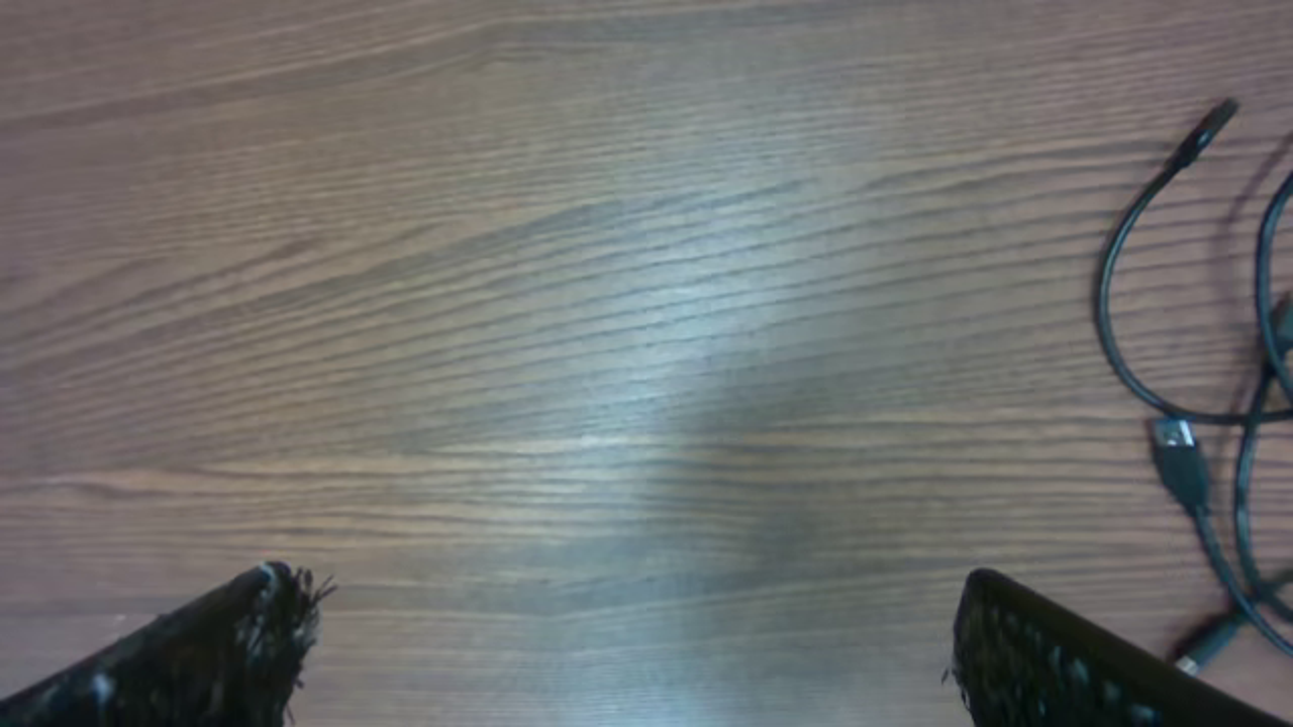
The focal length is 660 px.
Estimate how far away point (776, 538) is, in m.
0.326
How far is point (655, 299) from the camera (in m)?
0.334
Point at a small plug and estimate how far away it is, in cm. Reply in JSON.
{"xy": [1178, 455], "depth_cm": 29.5}
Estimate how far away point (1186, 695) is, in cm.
6.2
